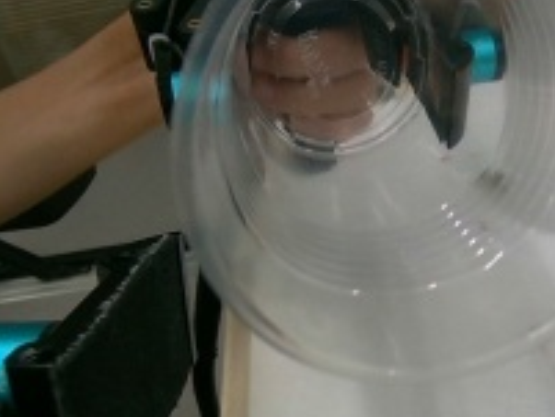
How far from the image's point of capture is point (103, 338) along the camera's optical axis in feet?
0.244

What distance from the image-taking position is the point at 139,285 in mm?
84

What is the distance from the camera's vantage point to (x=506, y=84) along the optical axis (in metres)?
0.121

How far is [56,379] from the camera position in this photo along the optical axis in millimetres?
65

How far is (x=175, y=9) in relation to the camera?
0.185 meters

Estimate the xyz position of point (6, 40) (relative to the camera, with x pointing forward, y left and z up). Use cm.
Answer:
(202.3, 82.9, 52.2)

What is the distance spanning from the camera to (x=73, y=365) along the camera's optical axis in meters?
0.068

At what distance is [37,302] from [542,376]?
1433mm

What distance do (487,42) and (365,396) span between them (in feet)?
0.622

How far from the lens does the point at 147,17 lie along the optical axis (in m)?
0.182

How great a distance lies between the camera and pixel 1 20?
1.993m

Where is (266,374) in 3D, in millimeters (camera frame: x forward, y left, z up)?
(293, 5, -81)

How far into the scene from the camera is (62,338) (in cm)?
7.1

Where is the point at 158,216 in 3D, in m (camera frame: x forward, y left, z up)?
(1.677, 0.311, -0.024)
